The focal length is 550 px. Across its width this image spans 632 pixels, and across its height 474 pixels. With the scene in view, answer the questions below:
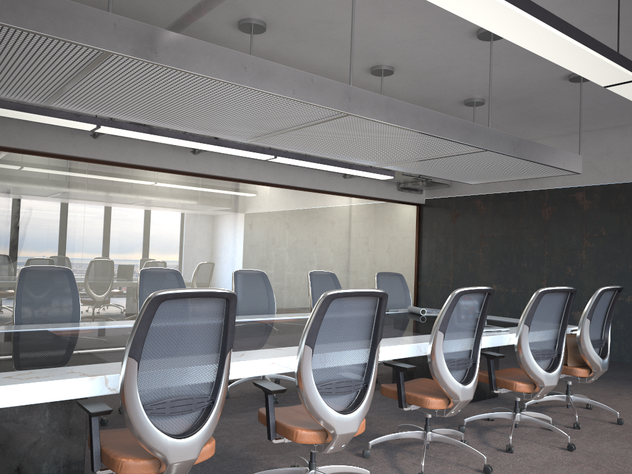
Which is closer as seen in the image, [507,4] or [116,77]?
[507,4]

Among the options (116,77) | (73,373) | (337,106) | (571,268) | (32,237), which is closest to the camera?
(73,373)

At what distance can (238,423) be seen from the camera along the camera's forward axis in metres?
4.26

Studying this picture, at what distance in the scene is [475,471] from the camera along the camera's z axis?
11.3ft

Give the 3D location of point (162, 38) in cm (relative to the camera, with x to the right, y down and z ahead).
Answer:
(-81, -105, 290)

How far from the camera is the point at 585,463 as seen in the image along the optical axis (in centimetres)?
364

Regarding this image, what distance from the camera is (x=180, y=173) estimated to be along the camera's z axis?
759 centimetres

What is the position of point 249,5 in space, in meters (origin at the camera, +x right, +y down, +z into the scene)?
(-0.55, -1.90, 4.49)

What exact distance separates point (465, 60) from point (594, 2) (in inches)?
57.5

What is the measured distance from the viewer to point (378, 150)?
5026 mm

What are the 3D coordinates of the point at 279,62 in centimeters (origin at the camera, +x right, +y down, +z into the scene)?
(-39, -184, 577)

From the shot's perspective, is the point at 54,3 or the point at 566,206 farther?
the point at 566,206

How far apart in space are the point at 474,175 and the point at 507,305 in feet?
12.1

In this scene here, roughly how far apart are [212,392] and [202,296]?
1.66 feet

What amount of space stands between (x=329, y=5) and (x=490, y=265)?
6.25 meters

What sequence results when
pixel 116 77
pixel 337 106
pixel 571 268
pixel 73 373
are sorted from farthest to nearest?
1. pixel 571 268
2. pixel 337 106
3. pixel 116 77
4. pixel 73 373

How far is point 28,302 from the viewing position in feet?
13.7

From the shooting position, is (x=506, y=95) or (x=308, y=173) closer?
(x=506, y=95)

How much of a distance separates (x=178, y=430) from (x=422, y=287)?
8.68 metres

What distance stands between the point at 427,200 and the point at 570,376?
243 inches

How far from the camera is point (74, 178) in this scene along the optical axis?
6753mm

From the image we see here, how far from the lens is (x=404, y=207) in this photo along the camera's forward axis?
34.4 feet

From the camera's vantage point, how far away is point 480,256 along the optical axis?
31.5ft
